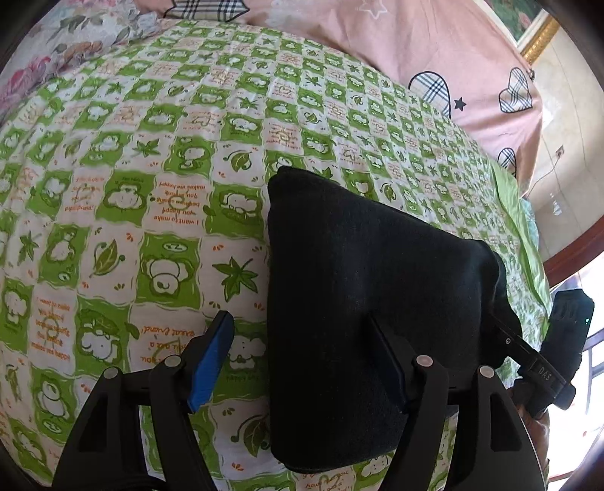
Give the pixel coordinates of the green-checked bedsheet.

x=151, y=189

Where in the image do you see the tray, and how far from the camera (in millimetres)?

no tray in view

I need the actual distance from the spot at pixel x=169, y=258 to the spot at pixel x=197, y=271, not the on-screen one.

19 mm

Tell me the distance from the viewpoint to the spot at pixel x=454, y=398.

57 mm

